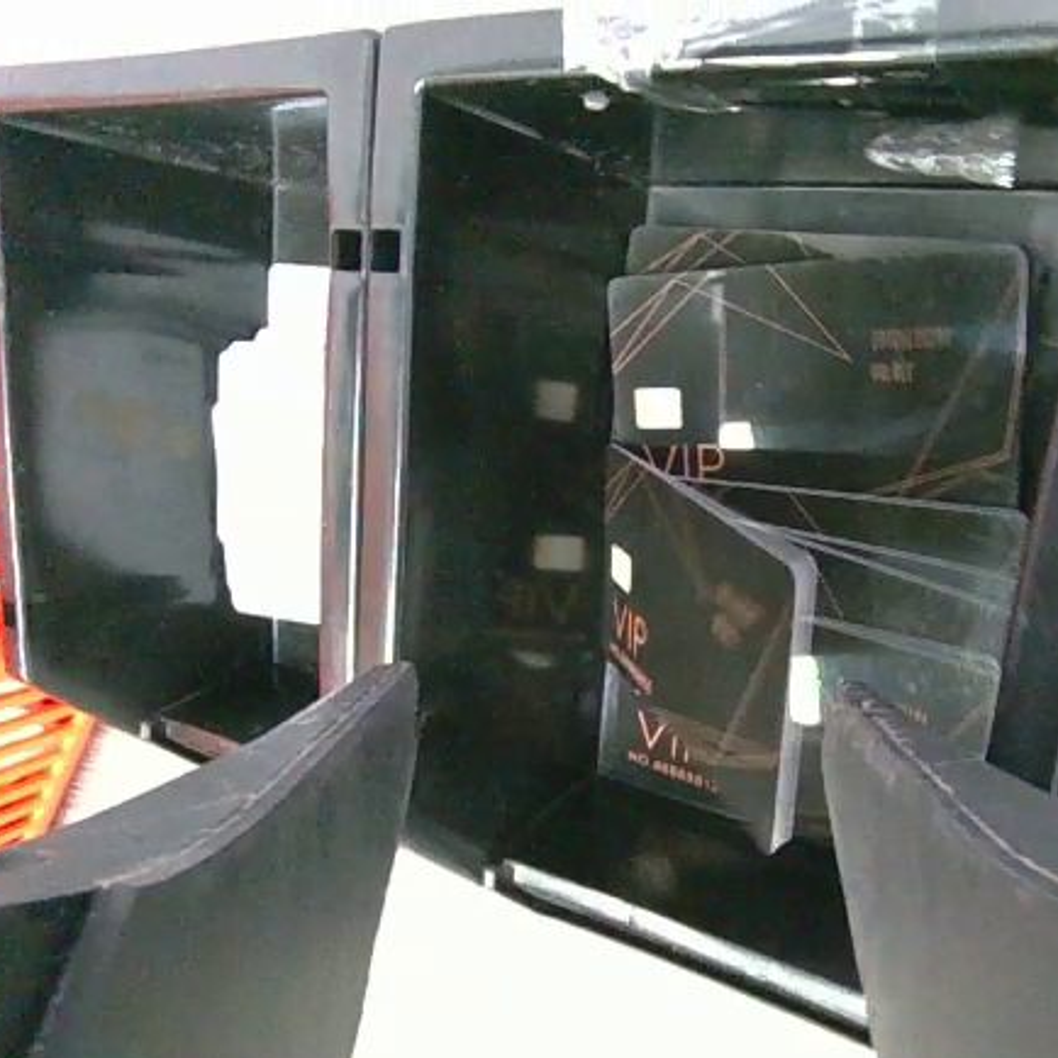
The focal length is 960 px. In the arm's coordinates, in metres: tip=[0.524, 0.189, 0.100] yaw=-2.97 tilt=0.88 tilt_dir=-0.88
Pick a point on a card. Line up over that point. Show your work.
Card: pixel (713, 596)
Spot straight below the gripper: (781, 629)
Offset right in the image ≈ -0.016 m
Offset up in the image ≈ 0.006 m
Image right, in the arm's axes = (cos(yaw), sin(yaw)) = (cos(-2.97), sin(-2.97)) = (-0.985, -0.171)
Image up, in the arm's axes = (-sin(yaw), cos(yaw)) = (0.171, -0.985)
Move = offset right × image right + offset up × image up = -0.016 × (-0.985, -0.171) + 0.006 × (0.171, -0.985) = (0.017, -0.003) m
Goal = tip + move = (0.524, 0.189) + (0.017, -0.003) = (0.541, 0.186) m
Distance to move = √(0.017² + (-0.003)²) = 0.017 m
Lined up already (within 0.02 m)? 0.017 < 0.02, so yes
